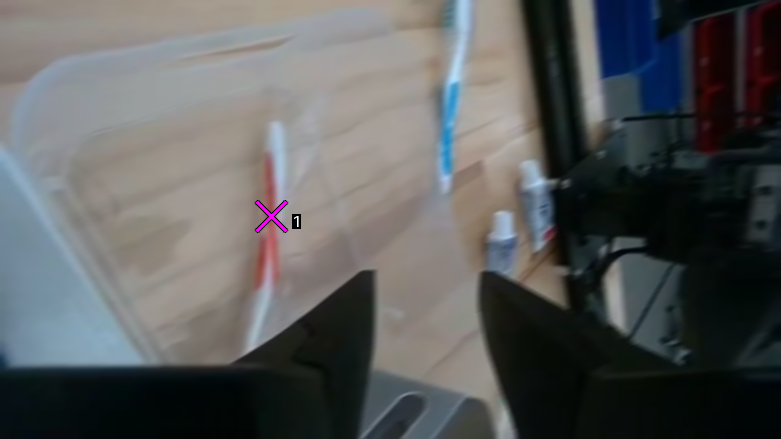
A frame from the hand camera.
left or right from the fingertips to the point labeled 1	left
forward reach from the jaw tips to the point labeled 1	106mm
